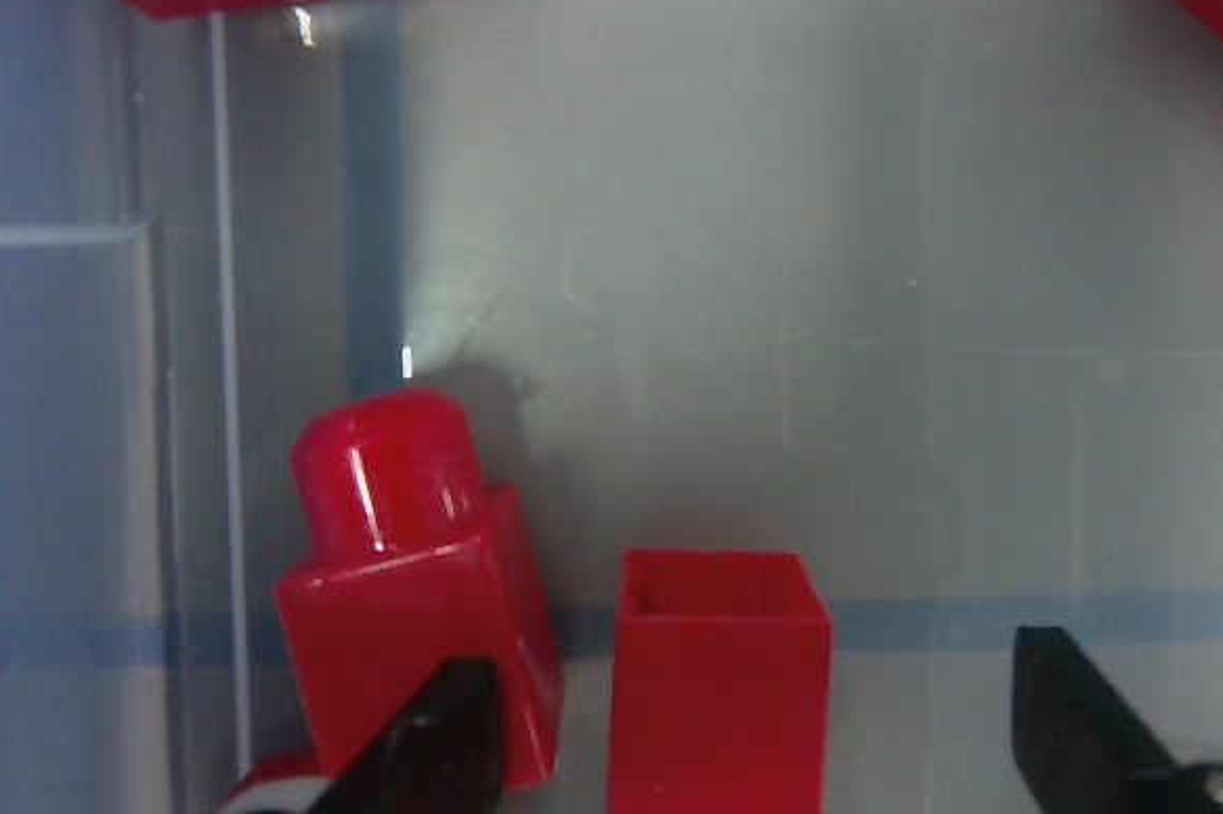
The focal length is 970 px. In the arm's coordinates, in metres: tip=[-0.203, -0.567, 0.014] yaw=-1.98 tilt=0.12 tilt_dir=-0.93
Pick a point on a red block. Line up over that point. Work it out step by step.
Red block: at (722, 651)
Where the gripper would land: (746, 663)
Gap right in the picture ≈ -0.007 m
Gap up in the picture ≈ 0.010 m
Picture right, in the arm's axes = (cos(yaw), sin(yaw)) = (cos(-1.98), sin(-1.98)) = (-0.398, -0.917)
Picture up, in the arm's axes = (-sin(yaw), cos(yaw)) = (0.917, -0.398)
Move = gap right * picture right + gap up * picture up = -0.007 * (-0.398, -0.917) + 0.010 * (0.917, -0.398) = (0.012, 0.002) m
Target = tip + move = (-0.203, -0.567) + (0.012, 0.002) = (-0.191, -0.565) m
Distance to move = sqrt(0.012^2 + 0.002^2) = 0.012 m
Already lined up (within 0.02 m)? 0.012 < 0.02, so yes
